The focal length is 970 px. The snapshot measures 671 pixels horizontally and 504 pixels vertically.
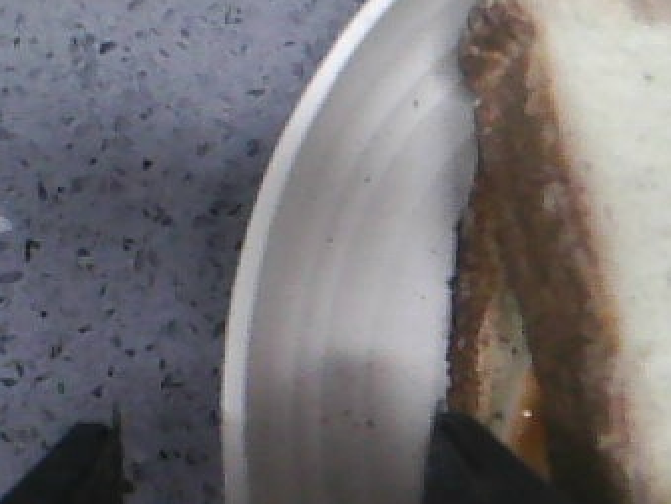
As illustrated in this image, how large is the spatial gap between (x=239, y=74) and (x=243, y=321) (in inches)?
2.10

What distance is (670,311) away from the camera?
13.2 centimetres

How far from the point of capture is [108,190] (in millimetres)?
160

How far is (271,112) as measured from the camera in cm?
17.0

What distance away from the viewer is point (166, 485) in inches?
6.05

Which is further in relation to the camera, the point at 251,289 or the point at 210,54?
the point at 210,54

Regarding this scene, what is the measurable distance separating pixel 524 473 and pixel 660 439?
0.096 feet

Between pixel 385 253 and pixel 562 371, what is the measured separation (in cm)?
4.1

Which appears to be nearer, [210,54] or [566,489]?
[566,489]

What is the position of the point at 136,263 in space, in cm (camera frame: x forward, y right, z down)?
(15.9, -3.3, 0.2)

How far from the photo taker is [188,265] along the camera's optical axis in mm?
161

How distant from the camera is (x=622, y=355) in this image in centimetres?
12.8

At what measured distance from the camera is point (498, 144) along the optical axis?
0.15 metres

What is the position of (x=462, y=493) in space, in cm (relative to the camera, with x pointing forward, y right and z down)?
(10.5, 1.3, 2.6)

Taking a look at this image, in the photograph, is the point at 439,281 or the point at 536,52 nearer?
the point at 536,52

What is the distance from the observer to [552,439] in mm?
138

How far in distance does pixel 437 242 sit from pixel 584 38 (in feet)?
0.14

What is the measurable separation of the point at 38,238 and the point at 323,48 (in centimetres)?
6.0

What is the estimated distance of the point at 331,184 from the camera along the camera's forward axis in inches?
6.07

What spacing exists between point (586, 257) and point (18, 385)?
0.287ft

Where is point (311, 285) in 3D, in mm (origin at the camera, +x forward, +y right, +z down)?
(156, -4, 5)
